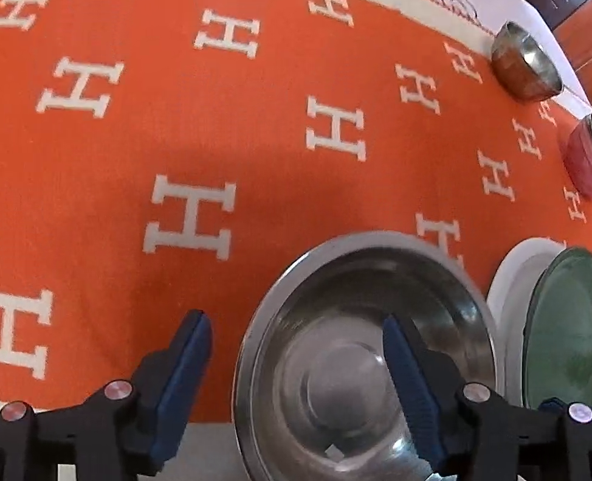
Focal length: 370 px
In camera coordinates, point x=295, y=415 has a depth of 178 millimeters.
Relative to the camera, point x=205, y=271 sits at a depth of 186 millimeters.
Of point x=285, y=27 and point x=284, y=406, the lower depth value goes to point x=284, y=406.
Point x=45, y=212 lies at a distance from point x=233, y=222 of about 102 millimeters.
The camera depth at point x=45, y=212 is 161 millimeters.
From the lens, point x=493, y=324 is about 184 millimeters away.
The distance between the lens and point x=233, y=222 is 199 millimeters.
